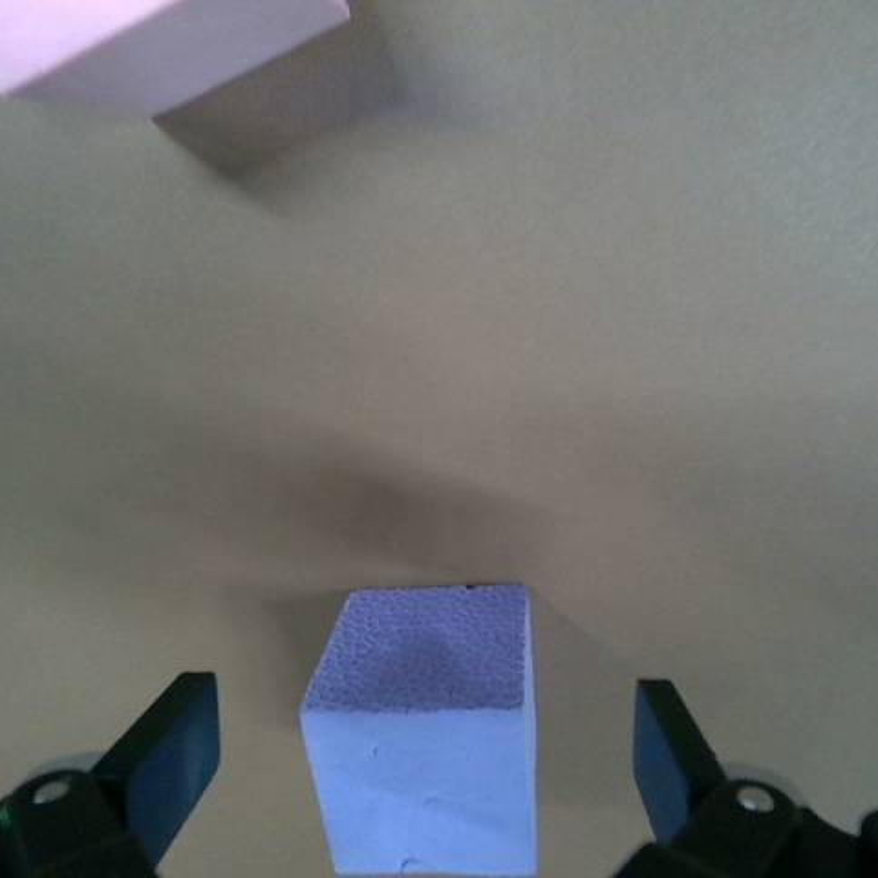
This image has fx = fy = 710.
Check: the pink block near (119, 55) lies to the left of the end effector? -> yes
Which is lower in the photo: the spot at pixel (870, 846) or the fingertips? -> the spot at pixel (870, 846)
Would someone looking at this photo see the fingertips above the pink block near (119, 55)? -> no
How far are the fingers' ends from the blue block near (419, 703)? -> about 0.5 cm
